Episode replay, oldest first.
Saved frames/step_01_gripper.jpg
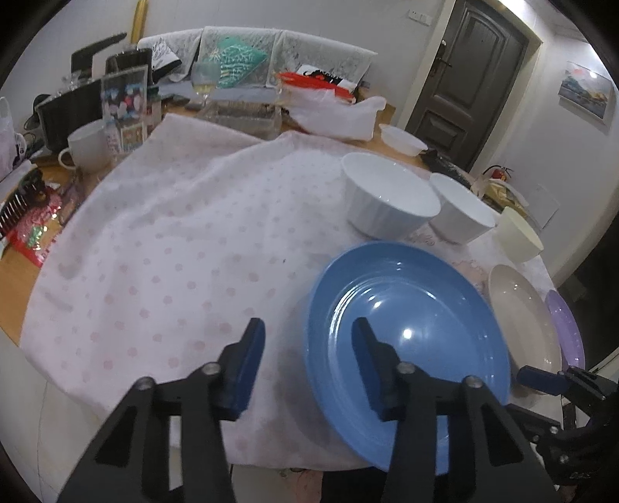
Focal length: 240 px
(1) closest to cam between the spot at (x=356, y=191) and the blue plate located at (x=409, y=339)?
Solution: the blue plate located at (x=409, y=339)
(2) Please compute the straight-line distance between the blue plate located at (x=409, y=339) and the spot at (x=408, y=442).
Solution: 13.9 cm
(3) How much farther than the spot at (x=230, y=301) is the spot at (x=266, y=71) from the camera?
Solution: 101.2 cm
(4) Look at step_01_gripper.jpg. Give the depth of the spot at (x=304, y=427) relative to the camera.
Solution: 11.8 cm
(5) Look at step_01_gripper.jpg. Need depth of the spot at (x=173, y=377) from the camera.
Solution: 11.7 cm
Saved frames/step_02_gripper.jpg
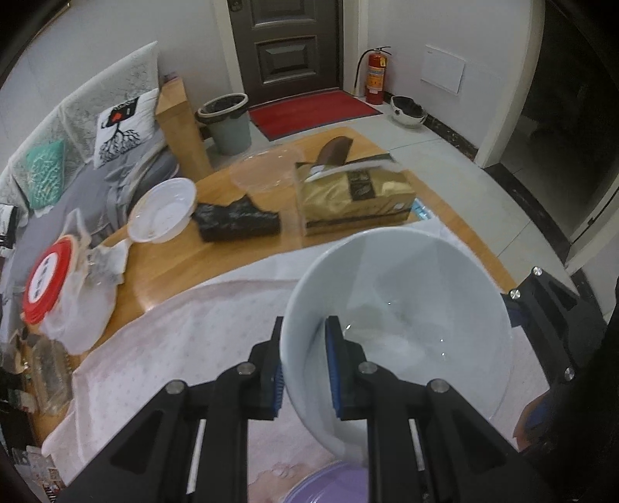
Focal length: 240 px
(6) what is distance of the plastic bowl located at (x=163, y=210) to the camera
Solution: 38.4 cm
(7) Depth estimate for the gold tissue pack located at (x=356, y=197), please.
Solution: 28.5 cm
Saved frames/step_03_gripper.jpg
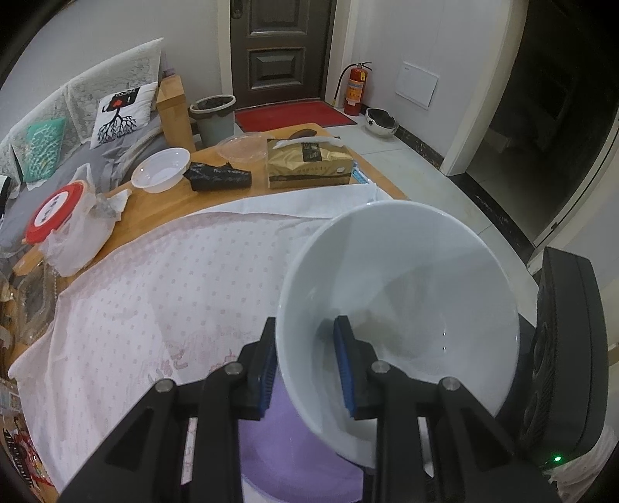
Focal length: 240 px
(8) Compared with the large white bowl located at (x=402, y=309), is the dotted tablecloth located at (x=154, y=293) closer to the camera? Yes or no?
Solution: no
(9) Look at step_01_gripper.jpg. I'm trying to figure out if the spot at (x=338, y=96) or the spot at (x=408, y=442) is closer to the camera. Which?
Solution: the spot at (x=408, y=442)
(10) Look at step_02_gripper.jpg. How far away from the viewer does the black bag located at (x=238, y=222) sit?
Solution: 31.4 cm
